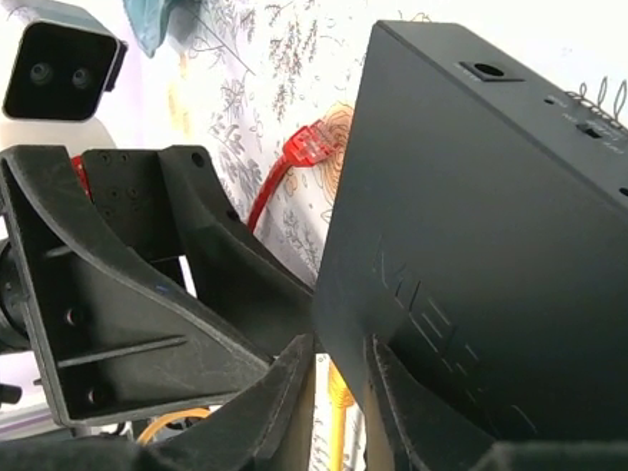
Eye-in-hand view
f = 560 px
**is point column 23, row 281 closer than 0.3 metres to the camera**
yes

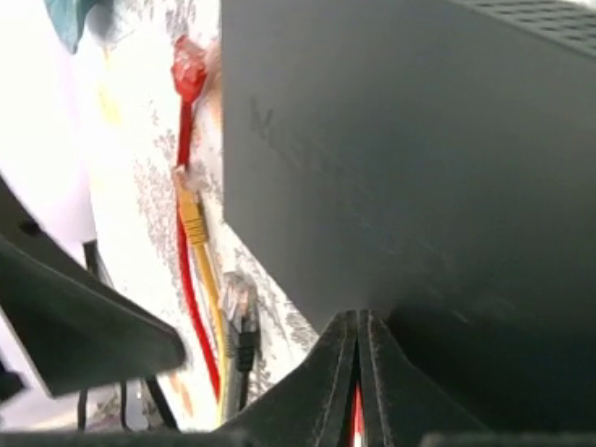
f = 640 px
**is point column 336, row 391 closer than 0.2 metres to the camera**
yes

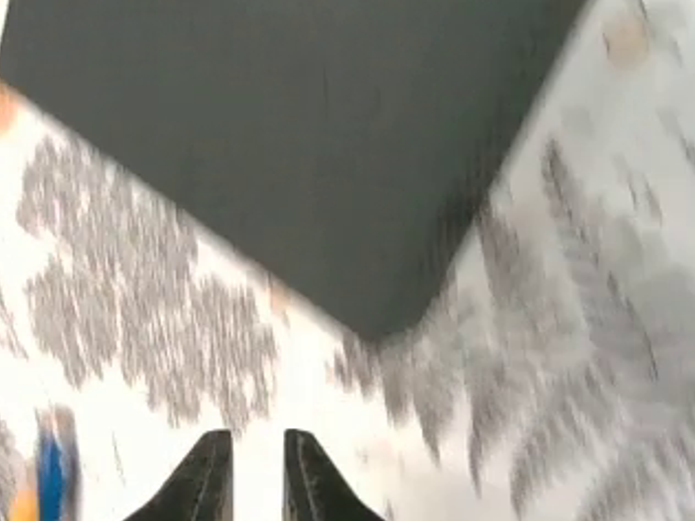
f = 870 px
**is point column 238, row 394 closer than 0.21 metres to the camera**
no

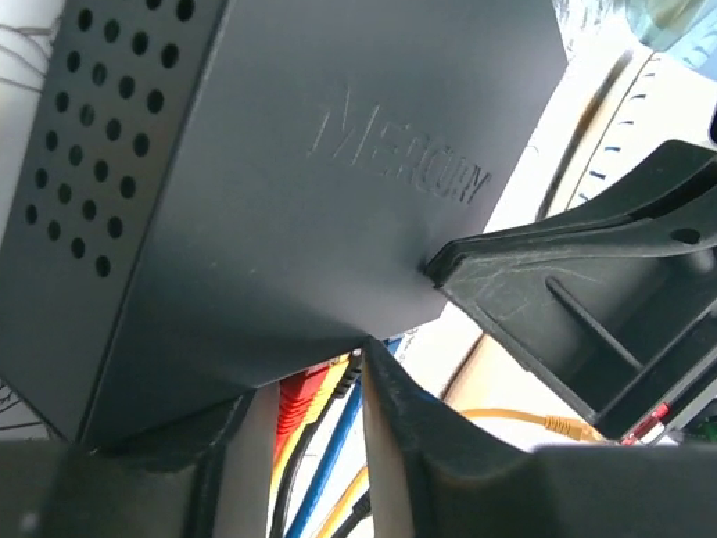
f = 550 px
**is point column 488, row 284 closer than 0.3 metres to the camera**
yes

